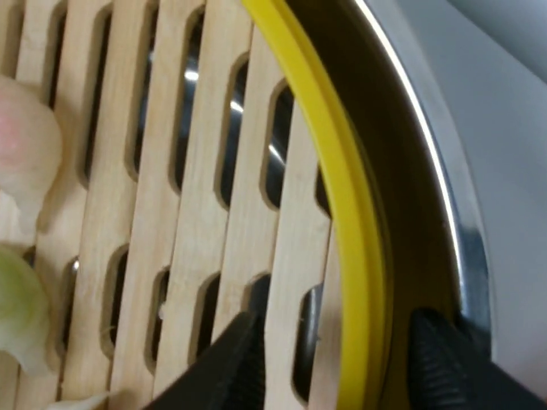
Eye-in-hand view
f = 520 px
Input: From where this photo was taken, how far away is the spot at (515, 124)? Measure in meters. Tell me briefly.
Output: Roughly 0.165m from the viewpoint.
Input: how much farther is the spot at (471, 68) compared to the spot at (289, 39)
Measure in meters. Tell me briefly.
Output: 0.073m behind.
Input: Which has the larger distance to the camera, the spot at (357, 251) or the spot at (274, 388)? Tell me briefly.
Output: The spot at (274, 388), it's more distant.
